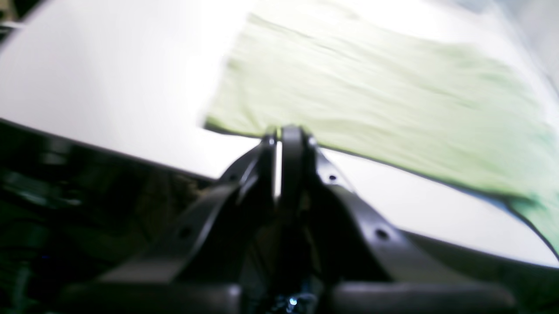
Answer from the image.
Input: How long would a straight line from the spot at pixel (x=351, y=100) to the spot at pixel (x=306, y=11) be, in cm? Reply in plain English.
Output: The actual distance between the spot at pixel (x=351, y=100) and the spot at pixel (x=306, y=11) is close to 19.7 cm.
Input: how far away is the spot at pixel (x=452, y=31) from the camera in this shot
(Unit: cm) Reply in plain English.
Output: Looking through the camera, the spot at pixel (x=452, y=31) is about 49.3 cm away.
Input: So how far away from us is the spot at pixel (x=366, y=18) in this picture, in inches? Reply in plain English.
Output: The spot at pixel (x=366, y=18) is at a depth of 17.4 in.
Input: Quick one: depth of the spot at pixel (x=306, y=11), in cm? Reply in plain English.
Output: The estimated depth of the spot at pixel (x=306, y=11) from the camera is 40.6 cm.
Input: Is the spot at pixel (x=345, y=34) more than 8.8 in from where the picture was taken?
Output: Yep
